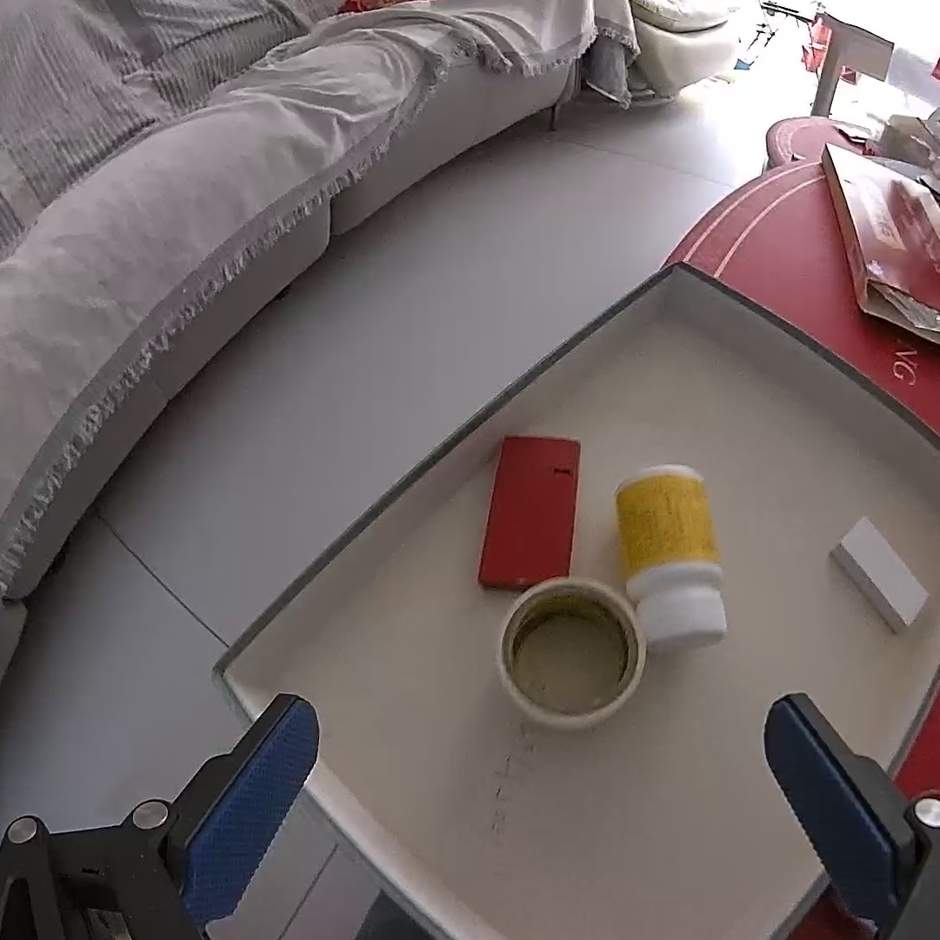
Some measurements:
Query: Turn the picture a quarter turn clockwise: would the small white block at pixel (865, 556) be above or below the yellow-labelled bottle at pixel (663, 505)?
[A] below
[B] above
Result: [A] below
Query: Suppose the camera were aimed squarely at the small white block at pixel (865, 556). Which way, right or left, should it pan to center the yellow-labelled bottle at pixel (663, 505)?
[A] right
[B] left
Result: [B] left
